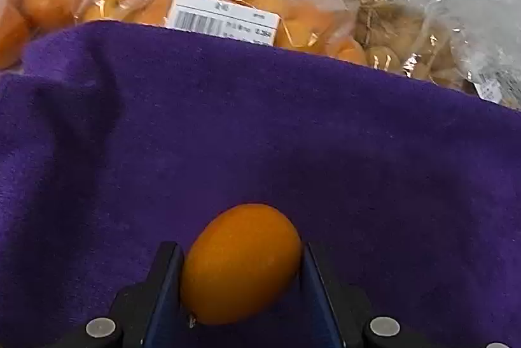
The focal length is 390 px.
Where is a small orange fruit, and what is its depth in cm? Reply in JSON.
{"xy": [245, 258], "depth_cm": 10.6}
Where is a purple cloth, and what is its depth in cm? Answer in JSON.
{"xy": [128, 134], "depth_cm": 16.5}
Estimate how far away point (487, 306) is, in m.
0.153
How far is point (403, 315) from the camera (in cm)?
14.6
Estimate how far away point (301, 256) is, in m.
0.116
